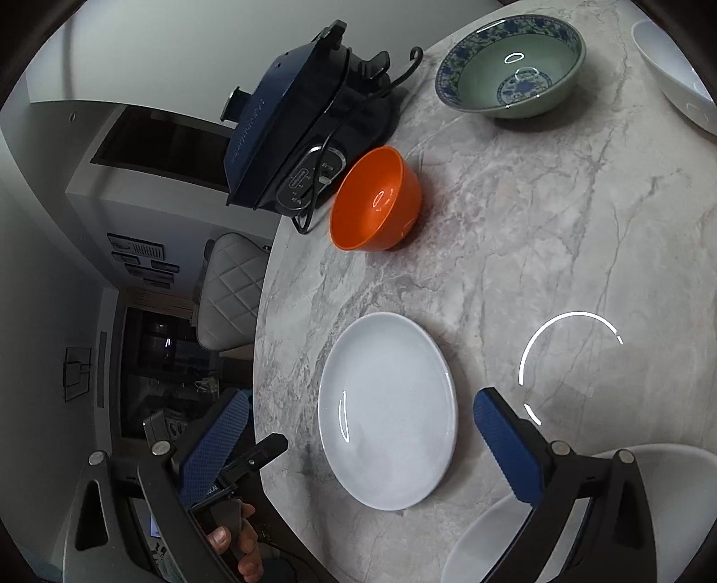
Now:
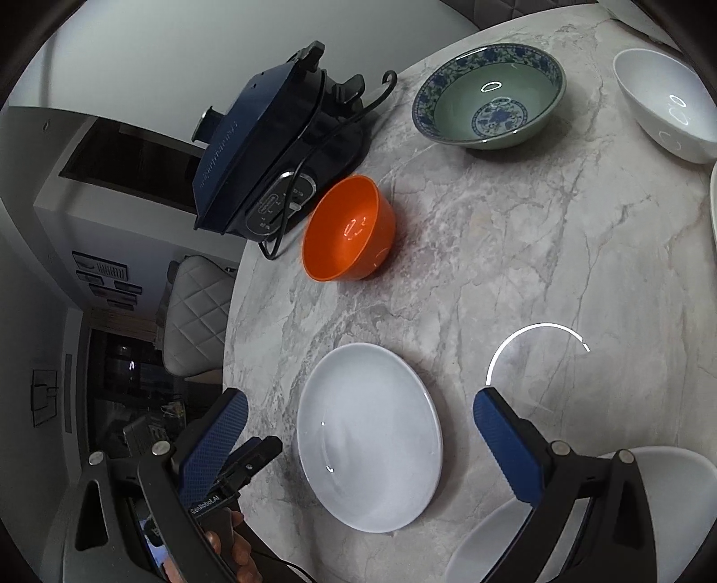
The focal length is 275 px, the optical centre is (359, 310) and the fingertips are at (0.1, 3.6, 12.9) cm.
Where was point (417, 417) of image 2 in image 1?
[435, 393]
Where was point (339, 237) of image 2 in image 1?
[366, 208]
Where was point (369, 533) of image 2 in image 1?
[380, 510]
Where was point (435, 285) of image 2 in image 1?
[460, 256]
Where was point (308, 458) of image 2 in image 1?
[327, 432]
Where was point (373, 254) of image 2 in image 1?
[401, 225]
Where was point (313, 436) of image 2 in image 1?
[334, 408]
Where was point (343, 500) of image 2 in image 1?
[358, 476]
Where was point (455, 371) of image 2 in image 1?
[477, 344]
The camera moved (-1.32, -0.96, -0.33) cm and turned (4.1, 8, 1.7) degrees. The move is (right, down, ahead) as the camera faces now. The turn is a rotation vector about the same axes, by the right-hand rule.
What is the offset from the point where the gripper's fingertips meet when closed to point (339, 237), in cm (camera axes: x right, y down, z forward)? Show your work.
In image 1: (366, 208)
Lens distortion: too large to triangulate
Depth by eye ≈ 30.2 cm
Right of the camera ≈ -2.4 cm
Down from the camera ≈ -8.2 cm
Offset = (right, down, depth) - fingertips = (-2.4, -8.2, 30.2) - (0.1, 3.6, 12.9) = (-2.5, -11.8, 17.3) cm
Between the fingers? no
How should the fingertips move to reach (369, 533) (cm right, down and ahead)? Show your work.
In image 1: (380, 510)
Lens distortion: too large to triangulate
Depth by eye ≈ 20.6 cm
Right of the camera ≈ 1.0 cm
Down from the camera ≈ 22.1 cm
Offset = (right, down, depth) - fingertips = (1.0, 22.1, 20.6) - (0.1, 3.6, 12.9) = (0.9, 18.5, 7.7) cm
Between the fingers? no
